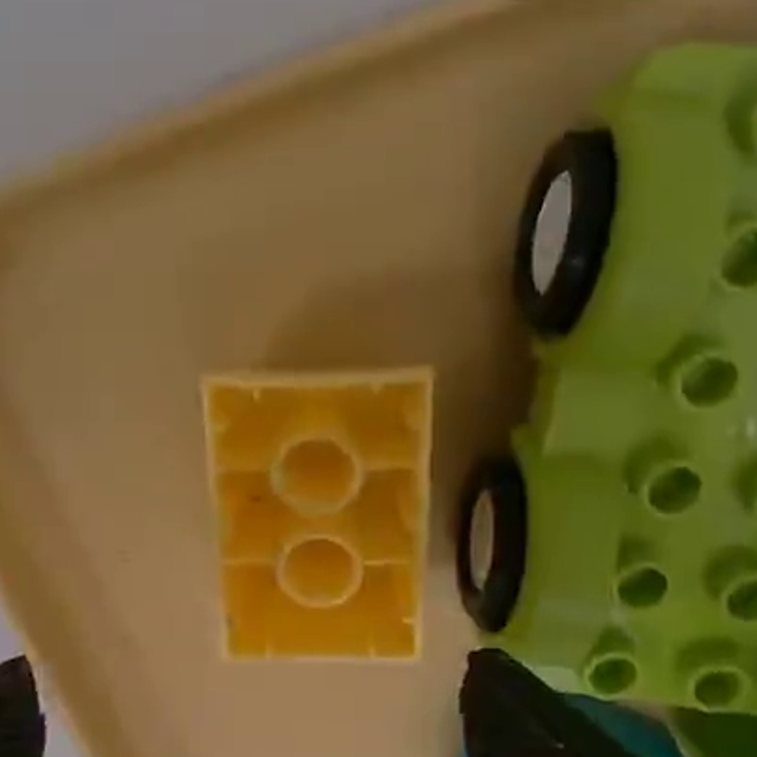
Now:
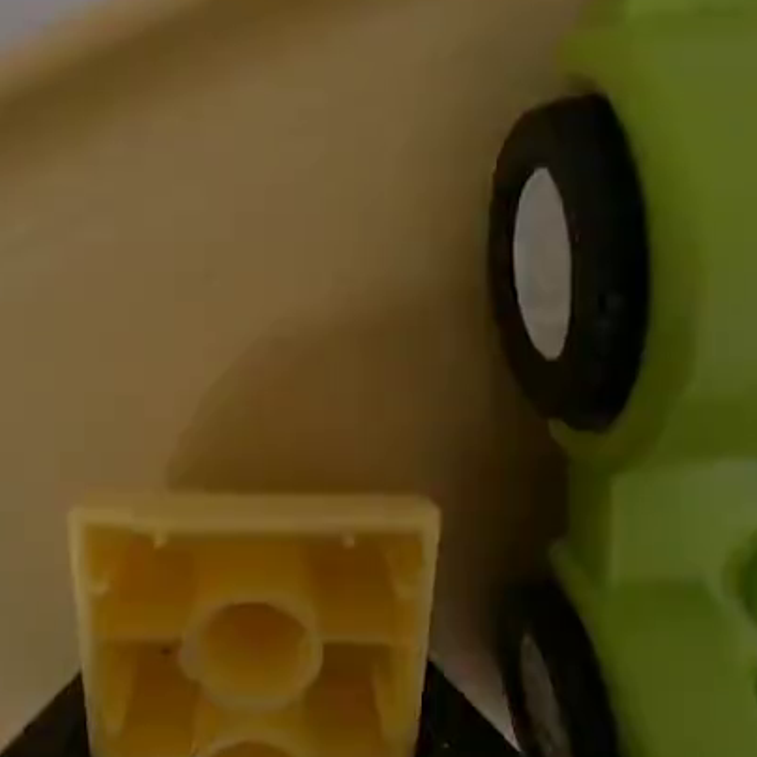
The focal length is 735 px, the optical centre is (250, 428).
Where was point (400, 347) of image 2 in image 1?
[452, 303]
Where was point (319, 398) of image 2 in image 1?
[394, 336]
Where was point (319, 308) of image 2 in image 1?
[399, 273]
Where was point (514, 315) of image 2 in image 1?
[531, 282]
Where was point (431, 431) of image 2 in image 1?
[471, 364]
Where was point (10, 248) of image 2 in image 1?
[194, 222]
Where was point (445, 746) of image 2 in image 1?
on the gripper
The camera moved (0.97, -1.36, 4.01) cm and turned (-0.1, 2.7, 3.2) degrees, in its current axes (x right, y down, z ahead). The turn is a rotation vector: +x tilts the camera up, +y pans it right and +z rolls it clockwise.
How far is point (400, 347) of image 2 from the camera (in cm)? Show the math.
Same point in image 1: (452, 303)
Lens distortion: small
With the camera's turn undone = (452, 303) rotated by (0.1, -2.7, -3.2) degrees = (408, 293)
Parallax in y = 293 - 347 = -54 px
Pixels from centre = 293 - 428 = -135 px
Depth = (focal length * move down - pixels from centre * move ahead) / parallax = (735 * (-1.36) - (-135) * 4.01) / (-54) = (-999.6 - (-541.35)) / (-54) = -458.25 / (-54) = 8.5 cm
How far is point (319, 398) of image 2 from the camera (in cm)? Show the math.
Same point in image 1: (394, 336)
Lens distortion: small
With the camera's turn undone = (394, 336) rotated by (0.1, -2.7, -3.2) degrees = (353, 329)
Parallax in y = 329 - 398 = -69 px
Pixels from centre = 329 - 428 = -99 px
Depth = (focal length * move down - pixels from centre * move ahead) / parallax = (735 * (-1.36) - (-99) * 4.01) / (-69) = (-999.6 - (-396.99)) / (-69) = -602.61 / (-69) = 8.7 cm
